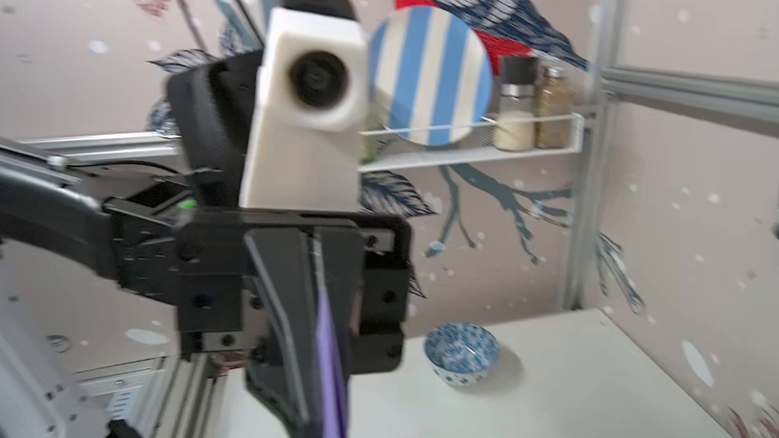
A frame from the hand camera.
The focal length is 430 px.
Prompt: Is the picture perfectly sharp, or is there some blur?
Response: There is some blur

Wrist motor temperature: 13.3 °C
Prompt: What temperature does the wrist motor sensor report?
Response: 13.3 °C

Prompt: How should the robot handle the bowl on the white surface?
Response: Grip the rim gently

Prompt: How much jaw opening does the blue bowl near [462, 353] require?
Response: Around 11.0 cm.

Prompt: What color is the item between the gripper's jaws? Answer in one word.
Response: Purple

